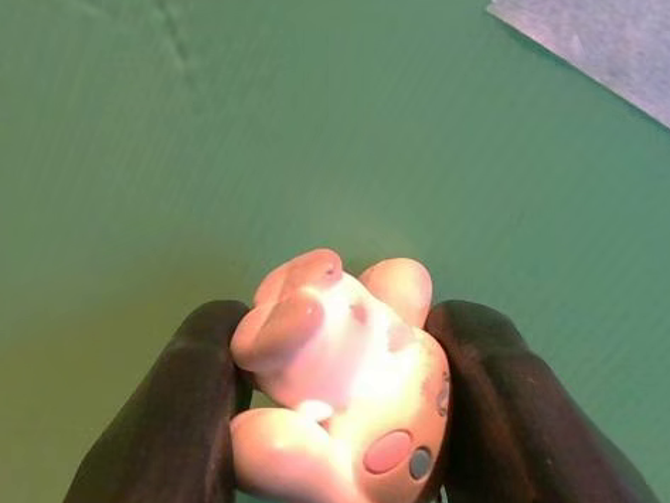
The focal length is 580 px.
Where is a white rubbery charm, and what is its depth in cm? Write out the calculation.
Location: (332, 343)
Edges: (267, 395), (448, 395)
Apparent span = 448 − 267 = 181 px
Real span ≈ 2.6 cm
Depth = focal length × real span ÷ apparent span = 580 × 2.6 ÷ 181 = 8.3 cm
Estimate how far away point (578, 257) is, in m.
0.10
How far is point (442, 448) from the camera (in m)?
0.08
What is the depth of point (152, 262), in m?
0.10
